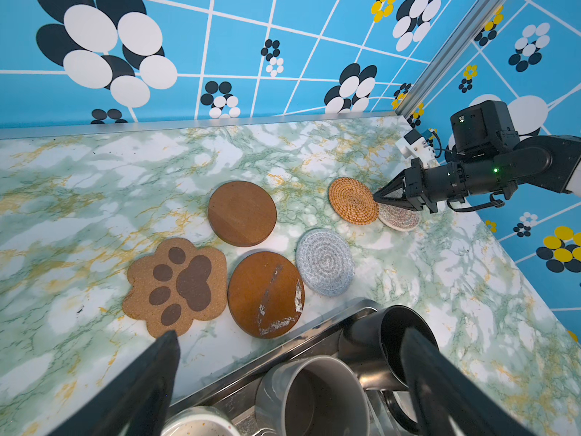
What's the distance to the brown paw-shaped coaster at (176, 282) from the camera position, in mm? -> Looks like 319 mm.
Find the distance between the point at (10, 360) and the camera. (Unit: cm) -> 25 cm, roughly.
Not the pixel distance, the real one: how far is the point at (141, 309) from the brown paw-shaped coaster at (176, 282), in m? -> Estimated: 0.04 m.
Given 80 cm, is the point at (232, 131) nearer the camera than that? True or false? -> True
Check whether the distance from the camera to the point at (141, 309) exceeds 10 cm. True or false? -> True
